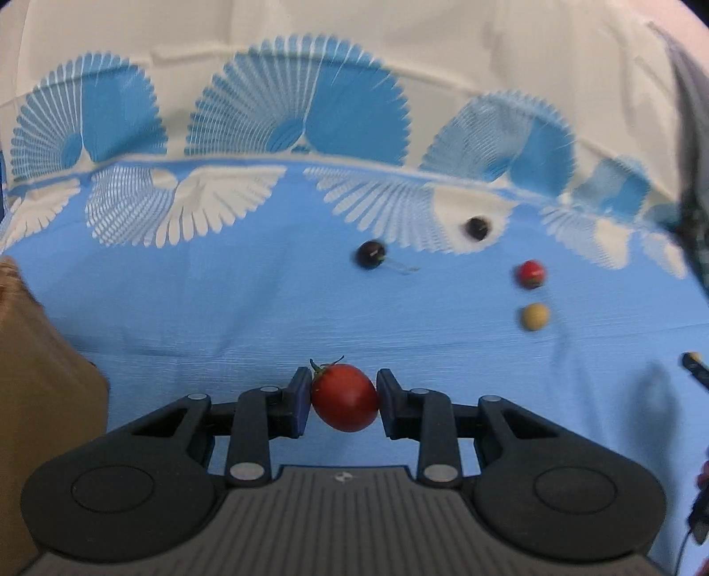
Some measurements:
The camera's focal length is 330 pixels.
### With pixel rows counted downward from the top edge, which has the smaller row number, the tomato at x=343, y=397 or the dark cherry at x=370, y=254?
The dark cherry

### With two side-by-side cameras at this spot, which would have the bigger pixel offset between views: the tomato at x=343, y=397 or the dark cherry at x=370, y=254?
The tomato

